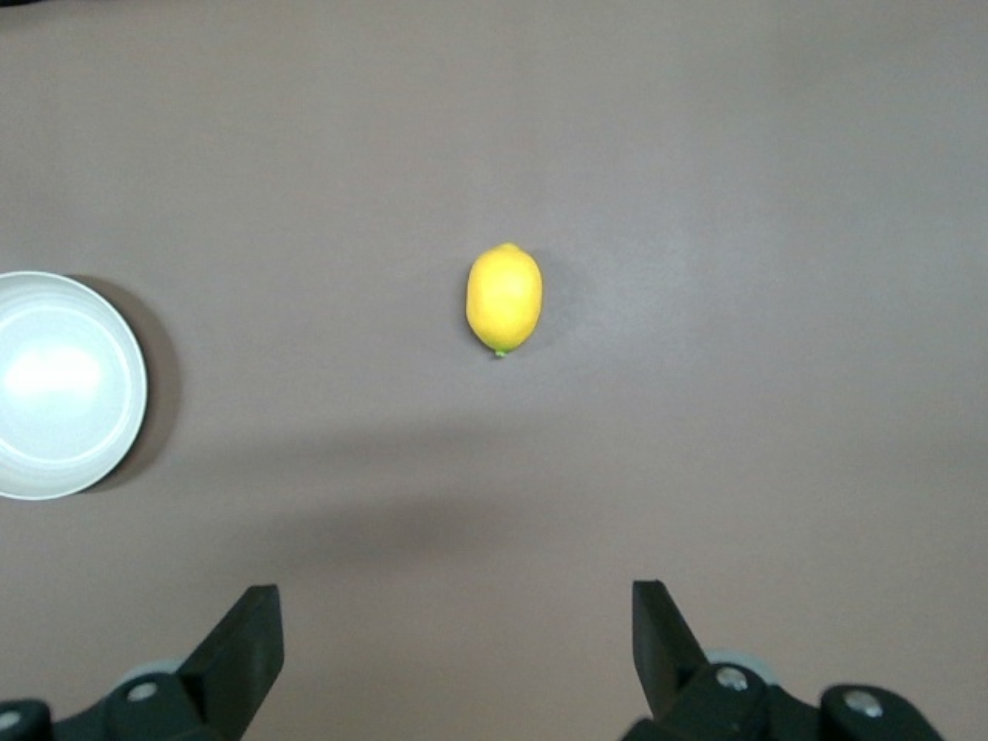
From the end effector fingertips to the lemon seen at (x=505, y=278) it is 33 centimetres.
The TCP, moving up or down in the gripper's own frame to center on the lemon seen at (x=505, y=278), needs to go 10 centimetres up.
